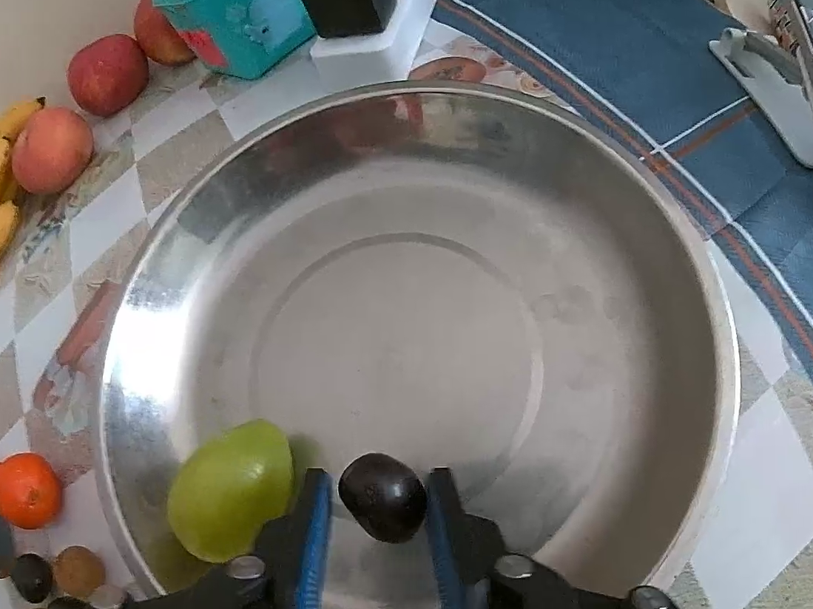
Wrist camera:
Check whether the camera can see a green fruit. yes
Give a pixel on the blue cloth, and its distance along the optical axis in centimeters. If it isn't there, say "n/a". <635, 51>, 18.3 cm
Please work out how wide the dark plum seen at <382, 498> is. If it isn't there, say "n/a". 2.6 cm
